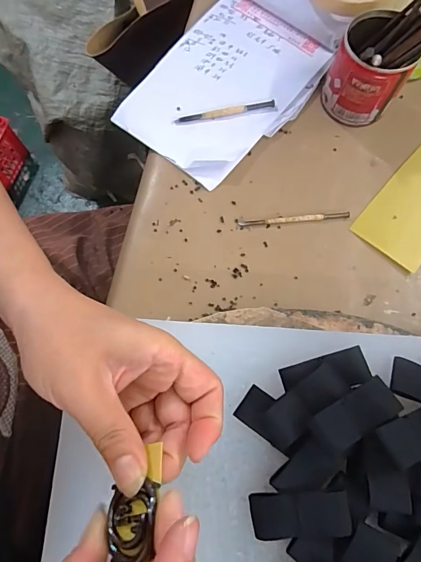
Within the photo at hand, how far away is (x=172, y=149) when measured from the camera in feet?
1.18

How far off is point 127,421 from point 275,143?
0.29 metres

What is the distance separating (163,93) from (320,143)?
0.524ft

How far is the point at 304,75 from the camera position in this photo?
38.2 centimetres

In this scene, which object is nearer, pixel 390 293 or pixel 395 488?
pixel 395 488

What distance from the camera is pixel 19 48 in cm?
78.8

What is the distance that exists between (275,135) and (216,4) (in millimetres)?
159

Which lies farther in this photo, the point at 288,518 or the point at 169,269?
the point at 169,269

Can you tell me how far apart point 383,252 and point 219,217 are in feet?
0.47

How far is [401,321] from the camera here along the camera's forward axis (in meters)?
0.34

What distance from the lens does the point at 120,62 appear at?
0.61 metres

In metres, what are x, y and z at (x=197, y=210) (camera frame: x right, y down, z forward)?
(-0.013, -0.066, 0.350)

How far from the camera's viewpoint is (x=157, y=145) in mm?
362

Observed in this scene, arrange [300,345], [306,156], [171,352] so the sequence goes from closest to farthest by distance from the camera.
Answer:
[171,352] → [300,345] → [306,156]

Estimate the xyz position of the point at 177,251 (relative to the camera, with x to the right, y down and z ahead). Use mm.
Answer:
(-30, -28, 341)

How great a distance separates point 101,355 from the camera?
19.1cm

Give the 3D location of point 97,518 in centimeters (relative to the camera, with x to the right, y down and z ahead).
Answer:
(-5.2, 10.6, 17.8)

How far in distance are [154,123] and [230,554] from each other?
351 mm

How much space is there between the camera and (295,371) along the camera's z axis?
10.91 inches

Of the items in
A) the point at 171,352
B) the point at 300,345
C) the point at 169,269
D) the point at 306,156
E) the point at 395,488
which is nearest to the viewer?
the point at 171,352

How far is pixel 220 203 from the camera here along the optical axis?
0.35 metres

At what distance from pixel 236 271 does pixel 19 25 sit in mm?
794
